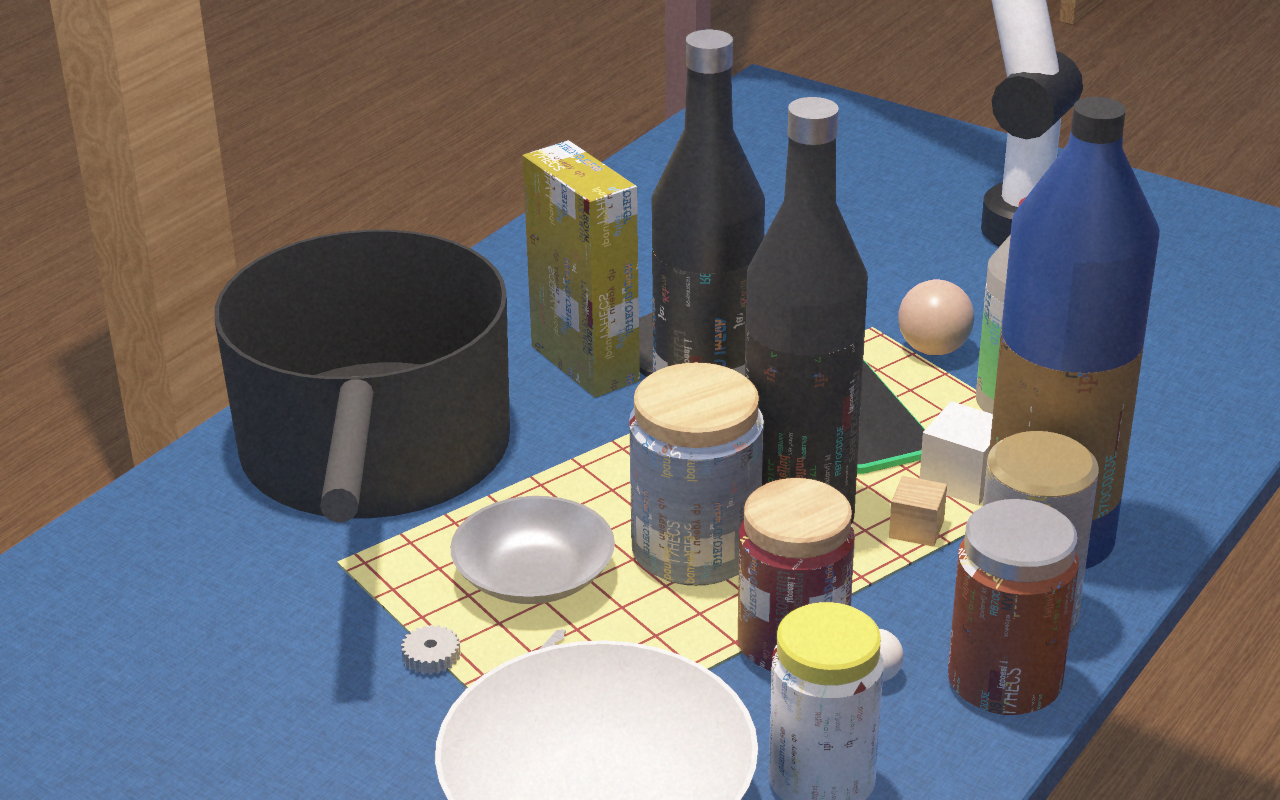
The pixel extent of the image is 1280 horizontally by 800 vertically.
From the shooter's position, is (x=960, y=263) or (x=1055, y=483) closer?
(x=1055, y=483)

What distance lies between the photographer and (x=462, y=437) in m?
1.411

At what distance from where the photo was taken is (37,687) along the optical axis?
127.4 centimetres

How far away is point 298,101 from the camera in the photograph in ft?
13.361

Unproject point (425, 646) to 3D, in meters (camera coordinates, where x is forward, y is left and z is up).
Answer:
(1.289, 0.133, -0.153)

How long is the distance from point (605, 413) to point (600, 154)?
7.865ft

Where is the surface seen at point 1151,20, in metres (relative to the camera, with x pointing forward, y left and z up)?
(4.348, -1.070, 0.794)

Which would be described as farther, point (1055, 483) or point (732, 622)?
point (732, 622)

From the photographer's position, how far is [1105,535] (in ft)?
4.422

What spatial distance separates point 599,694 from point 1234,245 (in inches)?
30.21

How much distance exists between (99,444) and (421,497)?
71.12 inches

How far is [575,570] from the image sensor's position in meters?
1.353

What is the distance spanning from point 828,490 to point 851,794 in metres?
0.187

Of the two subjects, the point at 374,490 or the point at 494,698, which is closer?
the point at 494,698

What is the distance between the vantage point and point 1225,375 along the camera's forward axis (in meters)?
1.548

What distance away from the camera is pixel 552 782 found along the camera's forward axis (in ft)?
3.906

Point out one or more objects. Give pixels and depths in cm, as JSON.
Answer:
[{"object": "pot", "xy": [365, 331], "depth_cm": 155.4}, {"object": "box", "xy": [582, 267], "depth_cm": 148.1}]

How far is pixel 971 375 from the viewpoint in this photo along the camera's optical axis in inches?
61.11
